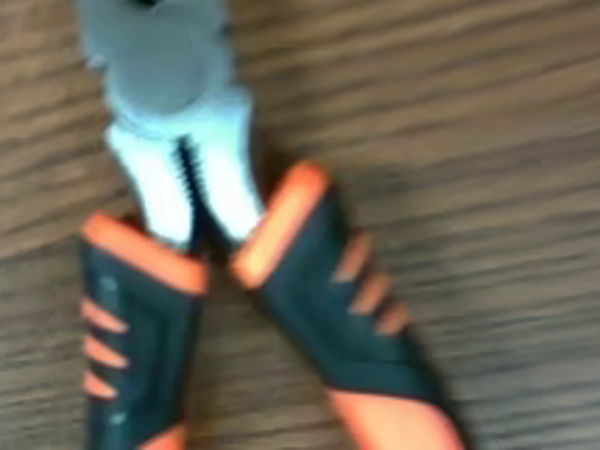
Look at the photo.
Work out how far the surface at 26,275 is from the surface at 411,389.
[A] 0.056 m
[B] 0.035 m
A
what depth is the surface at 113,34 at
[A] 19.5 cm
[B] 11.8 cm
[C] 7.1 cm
B
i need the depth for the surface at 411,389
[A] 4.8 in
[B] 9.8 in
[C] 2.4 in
A
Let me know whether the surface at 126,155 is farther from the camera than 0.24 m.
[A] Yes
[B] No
B
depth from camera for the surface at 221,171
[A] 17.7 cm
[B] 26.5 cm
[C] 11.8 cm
C
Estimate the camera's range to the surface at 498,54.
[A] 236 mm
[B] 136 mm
B
